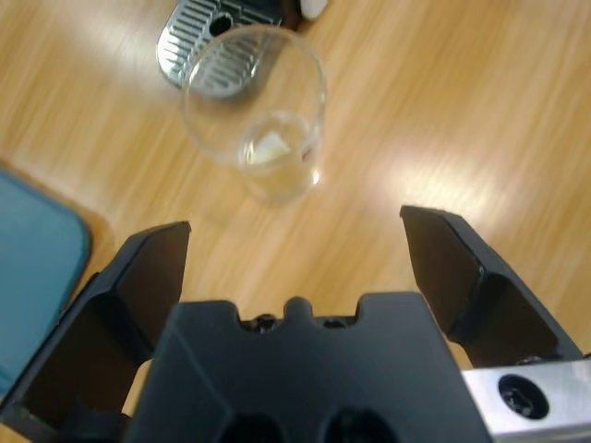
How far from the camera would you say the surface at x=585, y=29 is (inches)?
around 7.6 inches
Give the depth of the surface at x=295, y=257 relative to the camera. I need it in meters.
around 0.205 meters
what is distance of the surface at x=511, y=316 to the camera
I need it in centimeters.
around 6.9 centimeters
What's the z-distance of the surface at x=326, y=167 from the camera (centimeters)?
around 20.8 centimeters
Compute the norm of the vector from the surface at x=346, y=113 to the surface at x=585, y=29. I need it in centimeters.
around 19.4 centimeters
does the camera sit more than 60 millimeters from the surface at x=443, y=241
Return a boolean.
true
